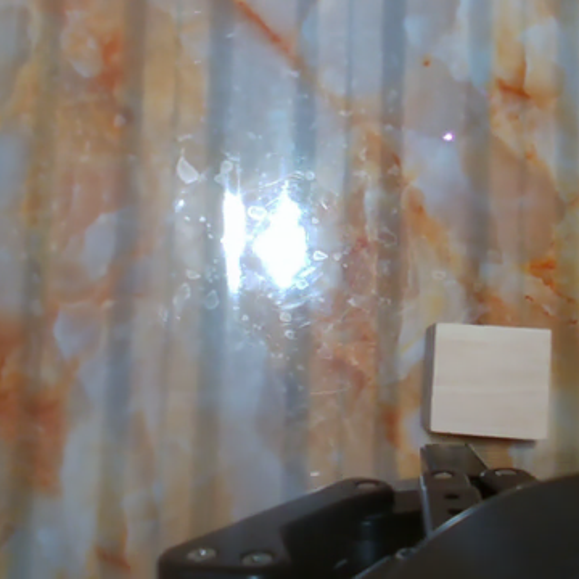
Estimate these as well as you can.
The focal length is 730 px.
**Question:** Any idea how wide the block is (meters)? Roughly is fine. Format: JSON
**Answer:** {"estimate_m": 0.05}

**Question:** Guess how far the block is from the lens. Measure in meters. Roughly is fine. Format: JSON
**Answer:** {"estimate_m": 0.32}

